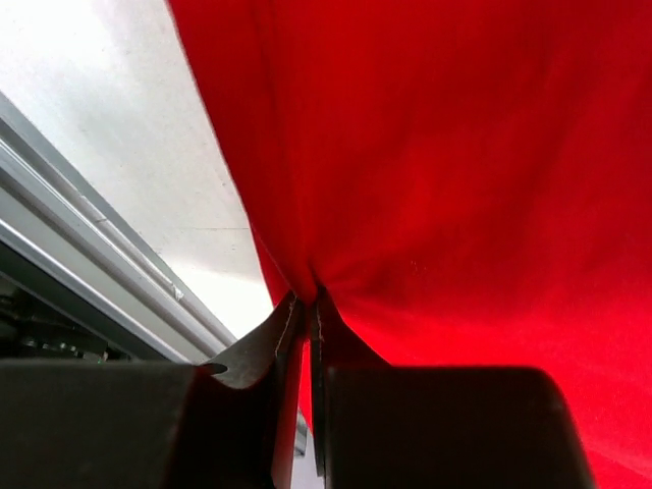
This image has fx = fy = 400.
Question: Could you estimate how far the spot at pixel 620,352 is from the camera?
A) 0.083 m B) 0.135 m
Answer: B)

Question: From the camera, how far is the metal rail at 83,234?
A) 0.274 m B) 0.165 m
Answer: B)

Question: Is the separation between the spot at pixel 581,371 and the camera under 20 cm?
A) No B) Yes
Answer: B)

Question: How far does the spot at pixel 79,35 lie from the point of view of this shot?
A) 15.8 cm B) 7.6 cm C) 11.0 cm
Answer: B)

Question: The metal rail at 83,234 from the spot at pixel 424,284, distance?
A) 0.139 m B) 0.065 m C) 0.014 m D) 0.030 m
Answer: A)

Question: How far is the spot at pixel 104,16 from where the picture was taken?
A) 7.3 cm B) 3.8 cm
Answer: A)

